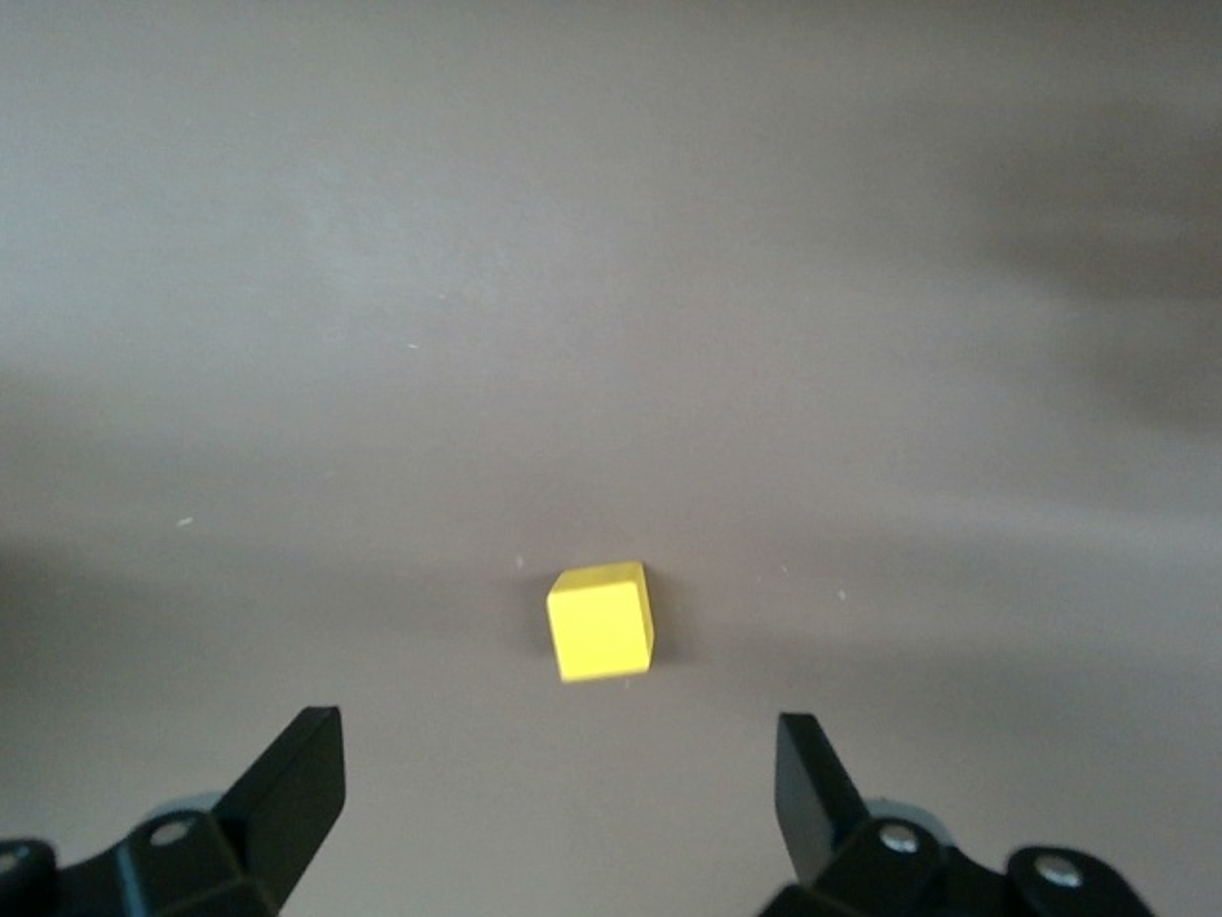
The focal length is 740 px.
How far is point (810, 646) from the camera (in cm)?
43.1
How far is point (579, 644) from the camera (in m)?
0.402
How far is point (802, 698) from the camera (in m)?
0.435
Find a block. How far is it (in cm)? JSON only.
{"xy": [602, 623], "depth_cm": 39.9}
